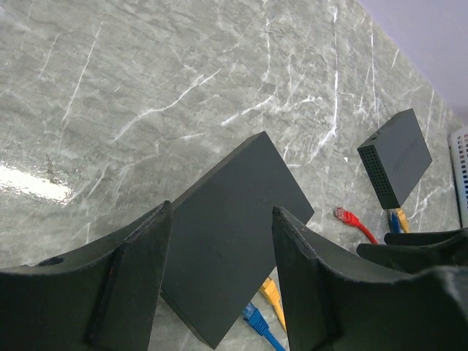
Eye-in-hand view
A person stands opposite the camera, facing it. Is 'reach right from the black TP-LINK switch' the right advice for getting the yellow plug located at <268, 290>? -> yes
Were the wrist camera rolled upside down about its lens axis, would the black TP-LINK switch show up to the right or left of the yellow plug located at <268, 290>? -> left
Does `assert z(the black TP-LINK switch) >= z(the yellow plug located at <268, 290>)` pass, with z the distance along the camera's optical axis? -> yes
A rangefinder aimed at the black TP-LINK switch accidentally measured the yellow plug located at <268, 290> instead. Is the resulting reading for the black TP-LINK switch too high or too low? -> too low
Using screen coordinates where y increases downward, is the dy needed to move a cursor from the black TP-LINK switch to the yellow plug located at <268, 290> negative or positive? -> positive
If the image were displayed upside down on a monitor, which of the black TP-LINK switch or the yellow plug located at <268, 290> would a viewer see further down the screen? -> the black TP-LINK switch
